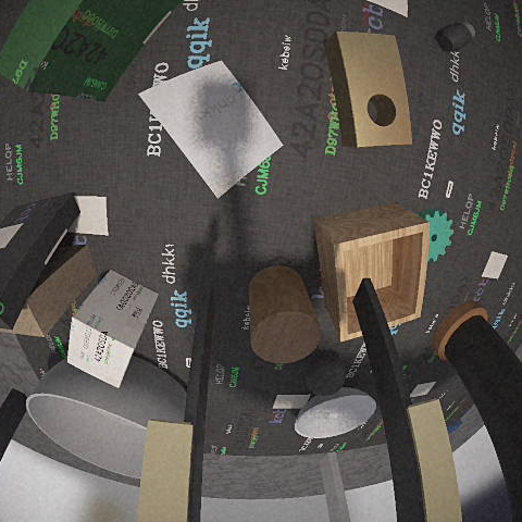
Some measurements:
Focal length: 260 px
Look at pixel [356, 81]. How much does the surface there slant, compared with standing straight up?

about 90 deg

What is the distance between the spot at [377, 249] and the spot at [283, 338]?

about 0.12 metres

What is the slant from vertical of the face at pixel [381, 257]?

about 90 deg

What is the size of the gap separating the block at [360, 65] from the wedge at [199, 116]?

about 0.05 metres

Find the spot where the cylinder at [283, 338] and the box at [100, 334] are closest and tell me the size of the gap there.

about 0.08 metres

